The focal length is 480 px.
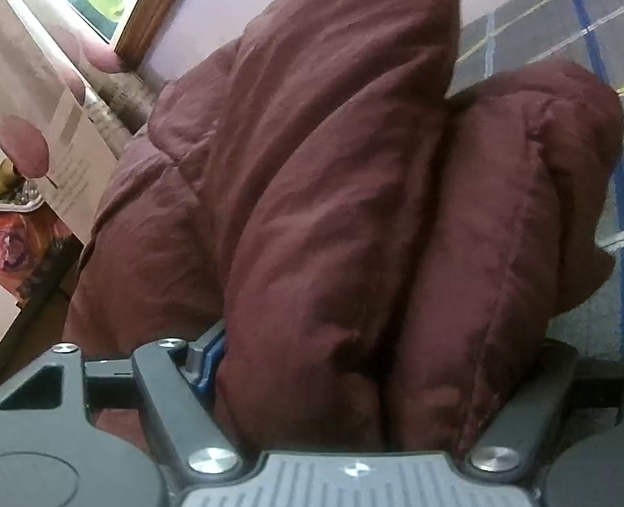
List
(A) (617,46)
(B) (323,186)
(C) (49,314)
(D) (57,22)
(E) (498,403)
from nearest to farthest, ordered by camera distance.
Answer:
1. (E) (498,403)
2. (B) (323,186)
3. (A) (617,46)
4. (D) (57,22)
5. (C) (49,314)

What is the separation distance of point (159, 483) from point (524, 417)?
0.057 meters

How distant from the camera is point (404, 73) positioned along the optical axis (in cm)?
10.5

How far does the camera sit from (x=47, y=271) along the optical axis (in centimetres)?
100.9

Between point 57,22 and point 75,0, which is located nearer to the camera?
point 57,22

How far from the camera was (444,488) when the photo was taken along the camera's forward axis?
0.056 metres

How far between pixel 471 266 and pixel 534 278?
0.49 inches

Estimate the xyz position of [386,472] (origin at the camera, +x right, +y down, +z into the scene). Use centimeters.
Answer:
(1.0, 3.0, 6.1)

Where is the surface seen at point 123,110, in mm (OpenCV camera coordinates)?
(-316, -229, 733)

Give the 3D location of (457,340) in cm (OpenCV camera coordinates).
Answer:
(2.6, 1.6, 8.5)

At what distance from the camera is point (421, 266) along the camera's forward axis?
0.318 ft

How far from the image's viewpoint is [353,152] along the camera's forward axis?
103 mm

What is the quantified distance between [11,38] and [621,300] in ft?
2.786

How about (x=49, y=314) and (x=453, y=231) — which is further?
(x=49, y=314)

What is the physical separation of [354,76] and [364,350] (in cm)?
6.4

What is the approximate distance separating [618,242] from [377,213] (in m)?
0.121

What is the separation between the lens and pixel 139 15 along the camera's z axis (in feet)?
2.322

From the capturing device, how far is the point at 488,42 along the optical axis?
395 mm

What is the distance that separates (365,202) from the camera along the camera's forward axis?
0.099 meters

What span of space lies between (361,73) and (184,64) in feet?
2.499

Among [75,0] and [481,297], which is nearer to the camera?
[481,297]

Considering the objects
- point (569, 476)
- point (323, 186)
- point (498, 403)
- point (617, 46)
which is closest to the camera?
point (569, 476)

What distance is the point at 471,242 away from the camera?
0.091 metres
